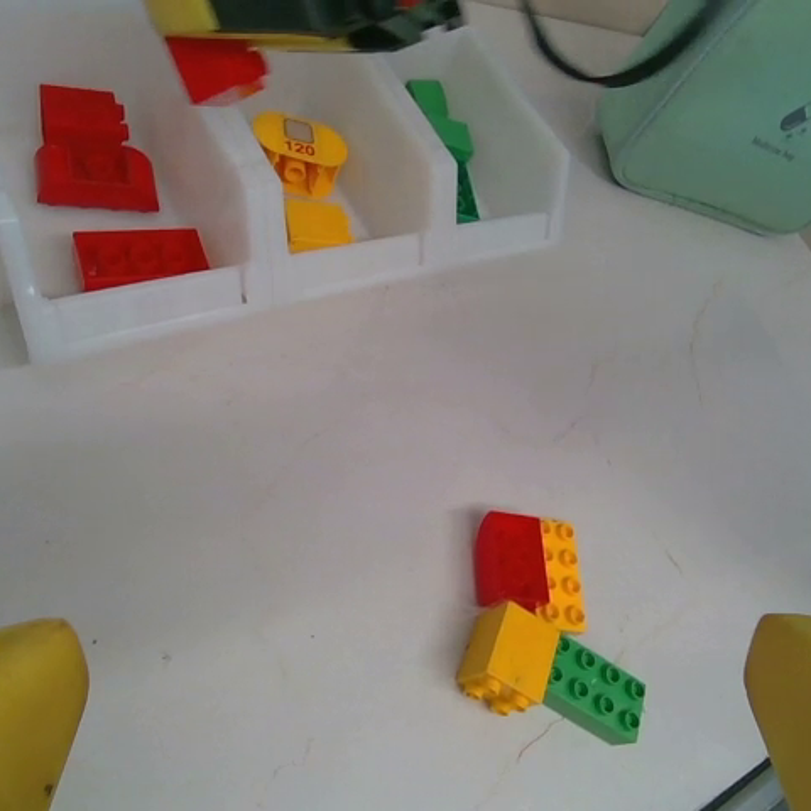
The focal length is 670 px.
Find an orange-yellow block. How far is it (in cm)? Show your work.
Pixel: (509, 658)
Endpoints: (492, 708), (526, 610)
Size in the image = sqrt((526 - 492)^2 + (708 - 610)^2) = 104 px
Actual size ≈ 4.9 cm
Depth = focal length * actual size / size in the image = 670 * 4.9 / 104 = 31.6 cm
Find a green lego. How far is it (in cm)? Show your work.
Pixel: (598, 696)
Endpoints: (576, 724), (612, 664)
Size in the image = sqrt((612 - 576)^2 + (724 - 664)^2) = 70 px
Actual size ≈ 3.5 cm
Depth = focal length * actual size / size in the image = 670 * 3.5 / 70 = 33.5 cm
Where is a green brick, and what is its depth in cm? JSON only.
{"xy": [429, 93], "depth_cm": 52.0}
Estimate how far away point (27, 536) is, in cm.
28.5
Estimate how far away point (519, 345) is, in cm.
46.5
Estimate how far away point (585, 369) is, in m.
0.481
